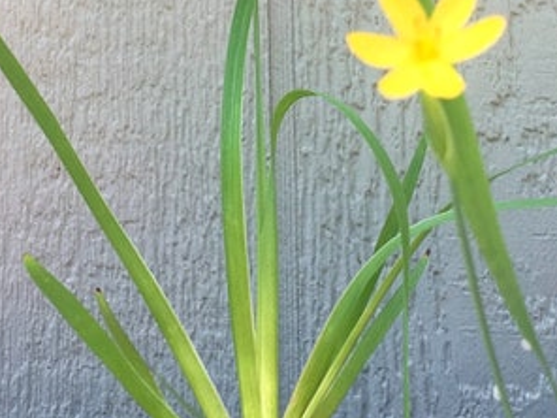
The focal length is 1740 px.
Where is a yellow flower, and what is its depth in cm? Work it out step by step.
Location: (426, 36)
Endpoints: (366, 63), (499, 16)
Size in pixels = sqrt((499 - 366)^2 + (63 - 16)^2) = 141 px
True size ≈ 3.4 cm
Depth = focal length * true size / size in pixels = 1740 * 3.4 / 141 = 42.0 cm
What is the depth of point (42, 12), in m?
0.703
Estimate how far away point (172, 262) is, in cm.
71.0
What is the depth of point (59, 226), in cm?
70.8
